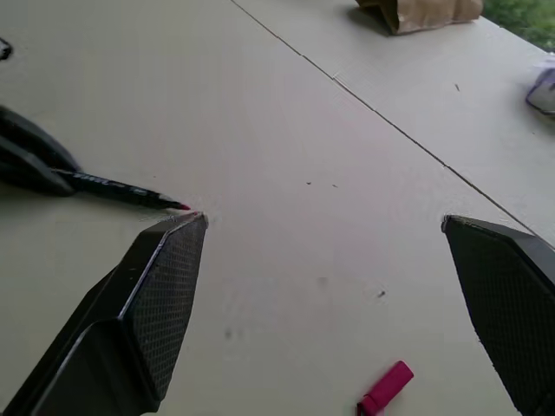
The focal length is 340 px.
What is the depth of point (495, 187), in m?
0.283
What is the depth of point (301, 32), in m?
0.394
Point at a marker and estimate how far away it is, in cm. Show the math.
Position in the image: (83, 182)
Endpoints: (61, 176), (187, 210)
Span in pixels = sqrt((187 - 61)^2 + (210 - 176)^2) = 131 px
Physical span: about 8.2 cm
Distance from the camera = focal length * physical span / span in pixels = 340 * 8.2 / 131 = 21.3 cm
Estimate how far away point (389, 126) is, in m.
0.314
